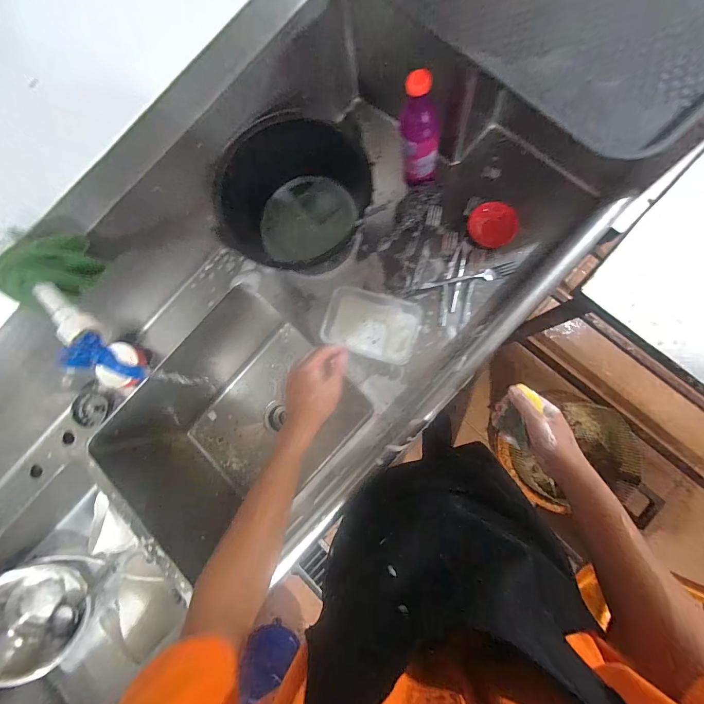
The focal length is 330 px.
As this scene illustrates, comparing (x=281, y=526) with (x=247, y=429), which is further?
(x=247, y=429)

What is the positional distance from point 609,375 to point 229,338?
142.7cm

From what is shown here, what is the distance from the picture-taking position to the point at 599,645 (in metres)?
0.350

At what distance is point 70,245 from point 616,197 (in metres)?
0.867

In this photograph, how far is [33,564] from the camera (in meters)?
0.811

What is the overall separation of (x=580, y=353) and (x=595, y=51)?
1.176m

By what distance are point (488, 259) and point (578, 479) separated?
1.319 ft

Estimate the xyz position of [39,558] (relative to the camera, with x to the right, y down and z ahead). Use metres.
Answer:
(-0.768, 0.506, 0.815)

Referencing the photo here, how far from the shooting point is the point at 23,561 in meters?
0.801

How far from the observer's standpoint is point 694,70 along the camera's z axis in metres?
0.365

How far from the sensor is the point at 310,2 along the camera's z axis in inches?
20.09

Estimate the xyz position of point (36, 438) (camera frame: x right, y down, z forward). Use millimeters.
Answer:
(-684, 188, 719)

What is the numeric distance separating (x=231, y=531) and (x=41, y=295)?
1.288 ft

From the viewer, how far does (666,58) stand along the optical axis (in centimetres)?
37.0

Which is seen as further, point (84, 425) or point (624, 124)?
point (84, 425)

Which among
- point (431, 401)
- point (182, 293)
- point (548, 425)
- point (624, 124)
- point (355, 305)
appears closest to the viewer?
point (624, 124)

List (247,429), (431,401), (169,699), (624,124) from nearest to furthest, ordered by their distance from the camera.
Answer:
(169,699)
(624,124)
(431,401)
(247,429)

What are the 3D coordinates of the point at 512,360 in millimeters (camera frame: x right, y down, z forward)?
(648, 34, 1341)

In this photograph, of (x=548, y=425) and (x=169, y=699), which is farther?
(x=548, y=425)

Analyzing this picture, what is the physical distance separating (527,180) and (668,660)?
0.732 m

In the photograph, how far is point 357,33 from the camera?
0.578 metres

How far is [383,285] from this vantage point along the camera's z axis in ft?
2.211

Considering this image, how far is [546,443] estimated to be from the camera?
0.447m
